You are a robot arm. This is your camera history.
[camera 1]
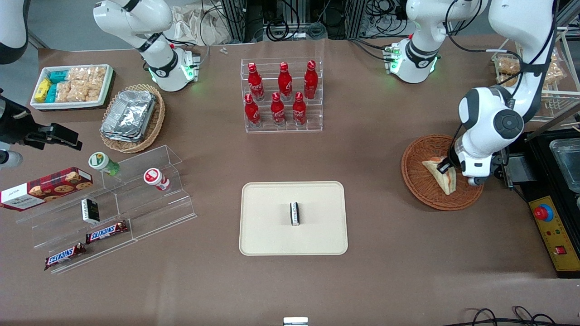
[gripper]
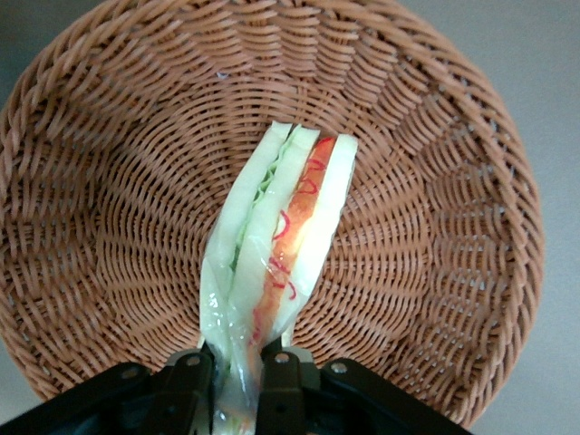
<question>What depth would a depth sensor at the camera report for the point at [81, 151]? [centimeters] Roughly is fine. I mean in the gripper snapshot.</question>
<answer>20 cm</answer>
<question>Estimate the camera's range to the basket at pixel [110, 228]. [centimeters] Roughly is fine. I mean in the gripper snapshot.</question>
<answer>23 cm</answer>
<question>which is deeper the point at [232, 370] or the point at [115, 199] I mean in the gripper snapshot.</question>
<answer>The point at [115, 199]</answer>
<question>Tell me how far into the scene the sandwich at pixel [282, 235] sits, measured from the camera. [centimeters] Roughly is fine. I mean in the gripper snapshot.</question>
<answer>14 cm</answer>
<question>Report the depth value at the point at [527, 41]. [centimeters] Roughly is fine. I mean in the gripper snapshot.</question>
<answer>20 cm</answer>
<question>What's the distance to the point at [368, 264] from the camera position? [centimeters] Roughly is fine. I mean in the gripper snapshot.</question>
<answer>22 cm</answer>
